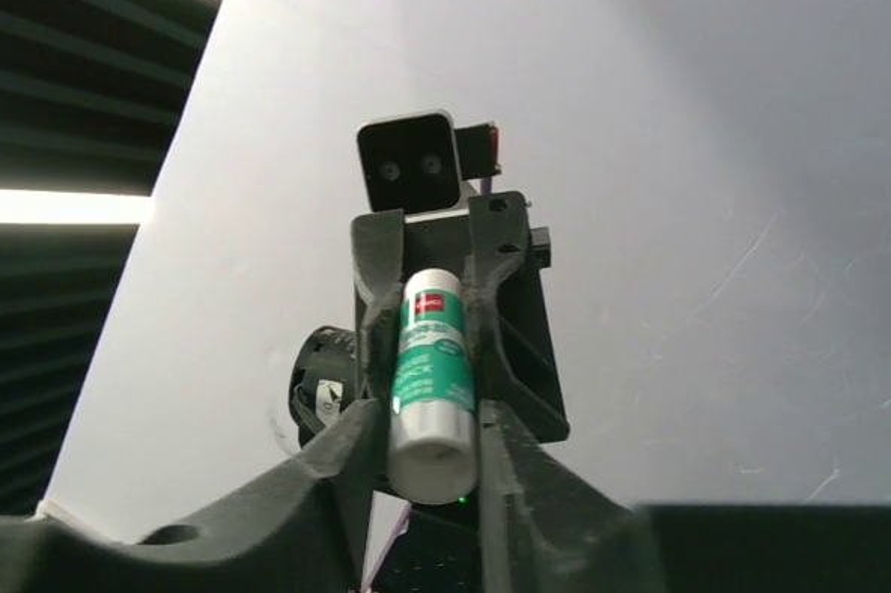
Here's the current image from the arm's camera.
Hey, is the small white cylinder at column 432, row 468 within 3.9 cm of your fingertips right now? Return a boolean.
true
